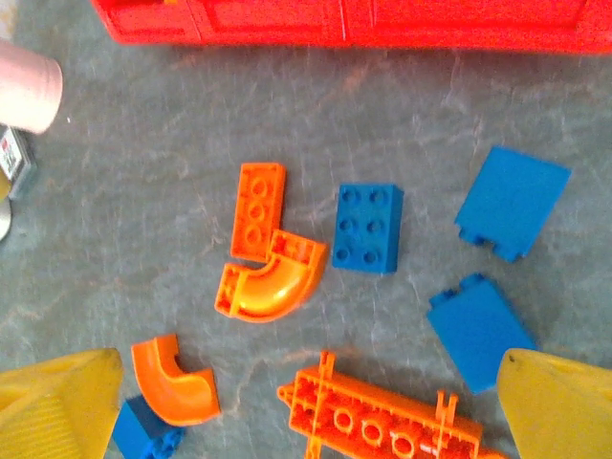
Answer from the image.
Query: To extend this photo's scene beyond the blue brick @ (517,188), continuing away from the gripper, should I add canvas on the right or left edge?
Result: right
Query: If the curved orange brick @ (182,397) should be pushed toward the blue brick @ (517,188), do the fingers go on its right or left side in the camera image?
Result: left
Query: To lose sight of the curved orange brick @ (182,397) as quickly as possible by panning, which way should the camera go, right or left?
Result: right
